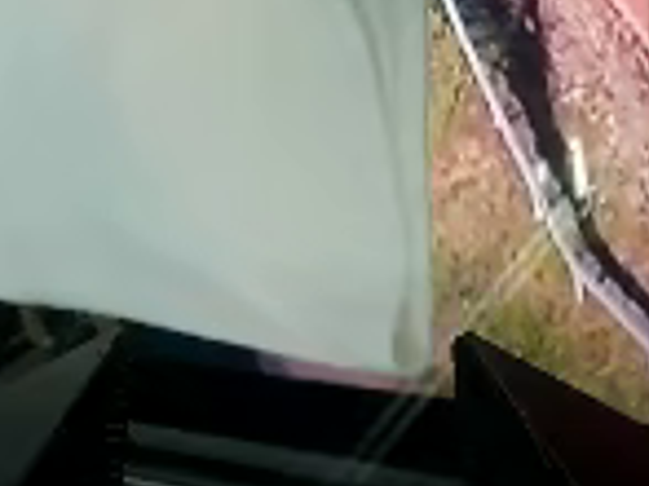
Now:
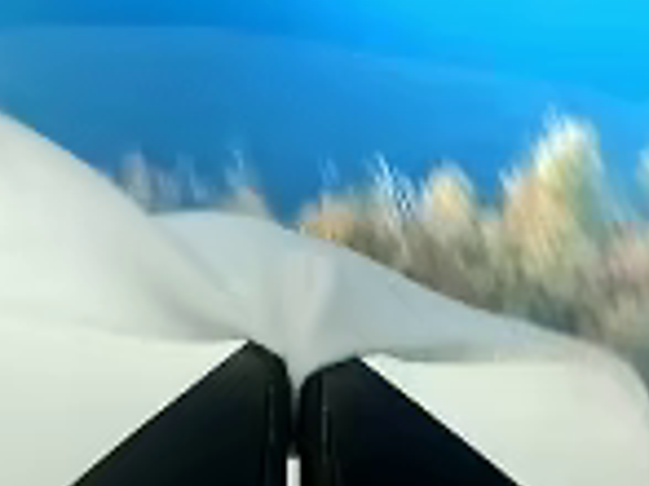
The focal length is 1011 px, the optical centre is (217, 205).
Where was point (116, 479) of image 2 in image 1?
on the gripper
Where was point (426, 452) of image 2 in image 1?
on the gripper
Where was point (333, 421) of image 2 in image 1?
on the gripper
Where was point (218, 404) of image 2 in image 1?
on the gripper
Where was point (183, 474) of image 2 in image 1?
on the gripper
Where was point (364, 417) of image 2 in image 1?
on the gripper
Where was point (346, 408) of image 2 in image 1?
on the gripper
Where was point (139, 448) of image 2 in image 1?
on the gripper
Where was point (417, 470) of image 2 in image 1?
on the gripper
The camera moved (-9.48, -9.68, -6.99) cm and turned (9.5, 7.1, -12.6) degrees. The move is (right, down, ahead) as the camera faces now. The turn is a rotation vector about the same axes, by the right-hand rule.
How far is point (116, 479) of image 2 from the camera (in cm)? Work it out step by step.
Match in image 1: it moves with the camera, so can't triangulate
Estimated depth ≈ 10.8 cm
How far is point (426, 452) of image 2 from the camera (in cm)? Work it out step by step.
Match in image 1: it moves with the camera, so can't triangulate
Estimated depth ≈ 11.6 cm
